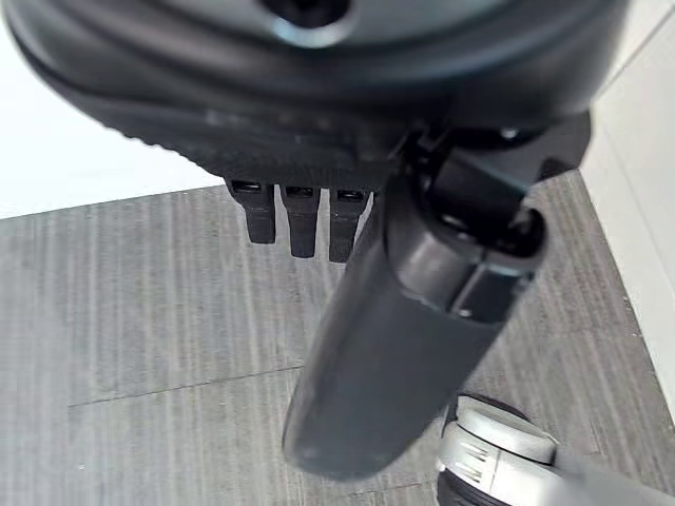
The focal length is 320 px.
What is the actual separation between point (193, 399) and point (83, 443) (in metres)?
0.211

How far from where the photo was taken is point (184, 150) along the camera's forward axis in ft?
0.200

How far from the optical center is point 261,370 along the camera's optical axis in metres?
0.615

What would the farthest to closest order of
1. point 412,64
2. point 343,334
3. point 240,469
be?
point 240,469
point 343,334
point 412,64

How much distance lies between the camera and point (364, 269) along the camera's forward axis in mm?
63

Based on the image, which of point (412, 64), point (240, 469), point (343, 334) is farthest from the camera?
point (240, 469)

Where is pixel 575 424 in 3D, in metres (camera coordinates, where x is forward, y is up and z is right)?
(0.554, -0.274, 0.386)

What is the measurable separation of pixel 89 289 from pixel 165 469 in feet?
1.280

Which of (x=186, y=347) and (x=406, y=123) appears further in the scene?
(x=186, y=347)

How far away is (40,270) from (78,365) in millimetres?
231

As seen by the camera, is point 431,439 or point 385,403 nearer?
point 385,403

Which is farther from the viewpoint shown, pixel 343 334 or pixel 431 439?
pixel 431 439

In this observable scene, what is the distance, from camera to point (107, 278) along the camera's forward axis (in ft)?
2.207

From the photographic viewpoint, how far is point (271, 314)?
2.112ft

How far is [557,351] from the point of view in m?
0.587

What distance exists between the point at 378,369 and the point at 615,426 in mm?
706

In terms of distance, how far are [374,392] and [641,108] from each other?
2.418 feet

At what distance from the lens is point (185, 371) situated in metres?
0.618

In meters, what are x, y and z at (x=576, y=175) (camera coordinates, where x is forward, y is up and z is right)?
(0.683, 0.192, 0.478)

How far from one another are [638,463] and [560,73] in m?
0.758

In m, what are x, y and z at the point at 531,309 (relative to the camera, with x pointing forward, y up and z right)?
(0.610, -0.083, 0.341)

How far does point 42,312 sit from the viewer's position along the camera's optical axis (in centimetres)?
65.6

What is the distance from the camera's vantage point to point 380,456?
3.63 inches
